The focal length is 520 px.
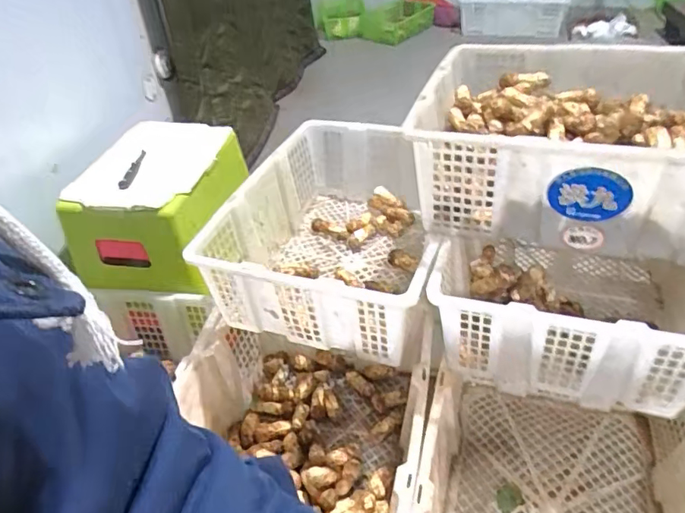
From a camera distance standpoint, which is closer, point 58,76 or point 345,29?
point 58,76

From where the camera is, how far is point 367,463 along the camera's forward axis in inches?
32.85

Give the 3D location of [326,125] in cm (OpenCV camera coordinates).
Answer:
(-3.4, -27.0, 107.1)

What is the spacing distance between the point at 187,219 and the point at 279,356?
12.26 inches

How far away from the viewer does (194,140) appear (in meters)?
1.055

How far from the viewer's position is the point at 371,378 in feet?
3.131

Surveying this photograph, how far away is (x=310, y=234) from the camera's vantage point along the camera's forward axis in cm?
103.5

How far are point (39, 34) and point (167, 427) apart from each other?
1258 mm

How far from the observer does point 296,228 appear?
104.6 cm

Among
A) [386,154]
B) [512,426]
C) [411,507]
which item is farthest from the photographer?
[386,154]

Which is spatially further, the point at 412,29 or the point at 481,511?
the point at 412,29

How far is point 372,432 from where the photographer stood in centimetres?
84.2

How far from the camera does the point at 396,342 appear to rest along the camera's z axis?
0.728 m

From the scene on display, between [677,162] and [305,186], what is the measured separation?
2.285 ft

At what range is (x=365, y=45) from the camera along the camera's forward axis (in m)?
2.504

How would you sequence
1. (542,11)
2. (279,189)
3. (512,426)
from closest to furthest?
(512,426), (279,189), (542,11)

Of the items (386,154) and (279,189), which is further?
(386,154)

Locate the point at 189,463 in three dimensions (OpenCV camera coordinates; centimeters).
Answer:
(-7.8, 10.5, 26.3)

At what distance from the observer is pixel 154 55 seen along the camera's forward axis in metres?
1.295

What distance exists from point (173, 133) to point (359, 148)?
15.20 inches

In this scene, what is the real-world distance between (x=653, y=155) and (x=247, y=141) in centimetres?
143.2

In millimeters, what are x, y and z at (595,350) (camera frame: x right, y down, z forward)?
(303, 114, 623)

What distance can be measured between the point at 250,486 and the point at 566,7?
257.5 cm
